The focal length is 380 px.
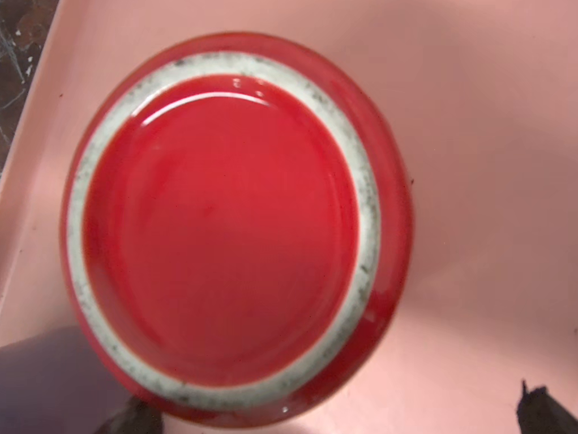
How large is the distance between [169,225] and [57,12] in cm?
15.2

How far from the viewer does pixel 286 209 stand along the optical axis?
0.085 metres

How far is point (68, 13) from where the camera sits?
0.188 meters

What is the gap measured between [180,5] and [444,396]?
19.8 centimetres

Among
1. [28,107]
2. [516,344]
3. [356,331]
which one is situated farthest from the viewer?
[28,107]

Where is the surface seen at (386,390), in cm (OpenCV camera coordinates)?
(4.1, 6.6, 15.7)

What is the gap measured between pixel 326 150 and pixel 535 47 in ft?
0.389

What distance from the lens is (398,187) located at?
0.077 metres

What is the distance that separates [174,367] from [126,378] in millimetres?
11

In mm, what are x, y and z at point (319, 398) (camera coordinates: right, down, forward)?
(7, 34, 80)

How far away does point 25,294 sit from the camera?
0.208 metres

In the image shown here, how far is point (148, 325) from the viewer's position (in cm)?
9.2

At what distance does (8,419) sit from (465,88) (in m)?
0.194

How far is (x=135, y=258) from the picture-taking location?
94 millimetres

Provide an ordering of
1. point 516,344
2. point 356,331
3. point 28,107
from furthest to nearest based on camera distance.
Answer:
point 28,107
point 516,344
point 356,331

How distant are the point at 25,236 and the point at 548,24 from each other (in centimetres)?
25.5

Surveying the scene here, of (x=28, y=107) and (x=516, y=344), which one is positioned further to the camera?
(x=28, y=107)

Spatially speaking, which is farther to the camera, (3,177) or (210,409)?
(3,177)

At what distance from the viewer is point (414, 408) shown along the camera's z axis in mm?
154

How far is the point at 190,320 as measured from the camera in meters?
0.090

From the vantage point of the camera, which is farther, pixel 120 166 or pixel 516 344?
pixel 516 344

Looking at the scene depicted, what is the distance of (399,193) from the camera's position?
0.251ft

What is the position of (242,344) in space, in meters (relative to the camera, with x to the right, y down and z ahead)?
(-0.009, 0.025, 0.087)
